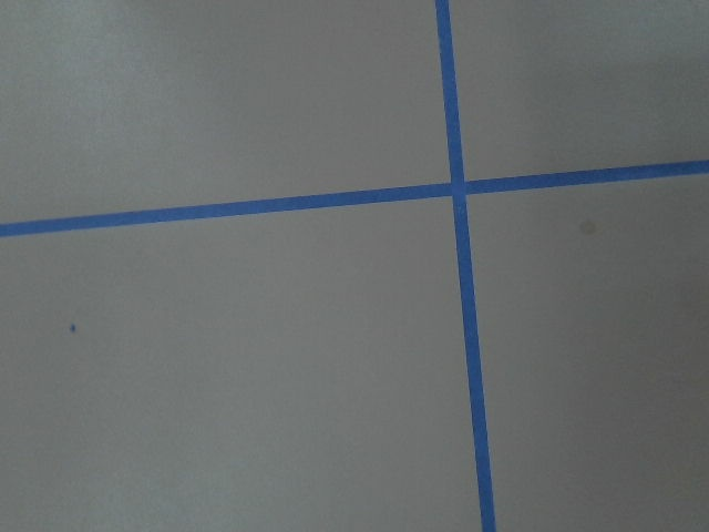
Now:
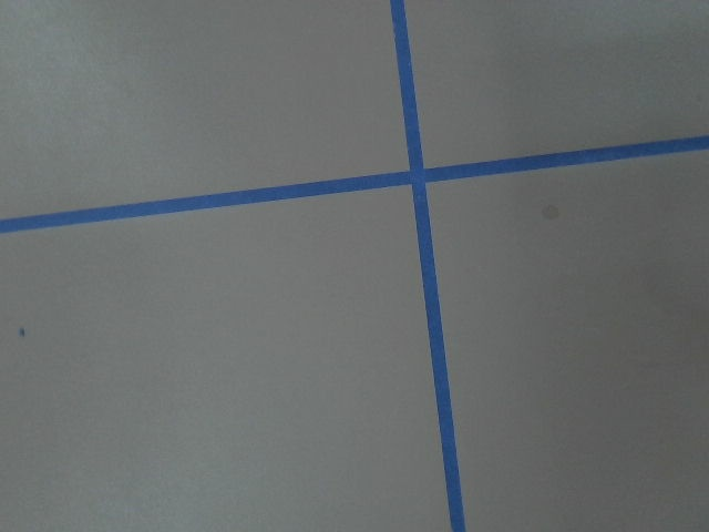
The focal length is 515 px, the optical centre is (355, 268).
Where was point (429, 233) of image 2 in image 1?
[468, 244]
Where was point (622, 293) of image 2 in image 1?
[657, 309]
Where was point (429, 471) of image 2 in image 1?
[461, 478]
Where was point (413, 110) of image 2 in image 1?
[456, 124]
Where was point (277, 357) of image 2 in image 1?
[316, 360]
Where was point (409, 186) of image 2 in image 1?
[450, 198]
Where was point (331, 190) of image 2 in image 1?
[374, 199]
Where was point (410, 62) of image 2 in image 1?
[454, 78]
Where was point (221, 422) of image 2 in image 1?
[258, 422]
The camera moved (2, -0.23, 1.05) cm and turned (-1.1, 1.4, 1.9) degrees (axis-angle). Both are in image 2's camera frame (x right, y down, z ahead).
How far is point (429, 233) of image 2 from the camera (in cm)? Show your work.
Same point in image 1: (468, 244)
Lens distortion: small
Without the rotation = (468, 244) rotated by (1.1, -1.4, -1.9) degrees = (454, 231)
Shift in x = 454 - 429 = 25 px
Pixels from centre = 454 - 355 = 99 px
Depth = (focal length · move right - pixels from centre · move ahead) / shift = (515 · 2 - 99 · 1.05) / 25 = (1030 - 103.95) / 25 = 926.05 / 25 = 37.0 cm
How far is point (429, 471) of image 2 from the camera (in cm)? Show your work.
Same point in image 1: (461, 478)
Lens distortion: small
Without the rotation = (461, 478) rotated by (1.1, -1.4, -1.9) degrees = (454, 462)
Shift in x = 454 - 429 = 25 px
Pixels from centre = 454 - 355 = 99 px
Depth = (focal length · move right - pixels from centre · move ahead) / shift = (515 · 2 - 99 · 1.05) / 25 = (1030 - 103.95) / 25 = 926.05 / 25 = 37.0 cm
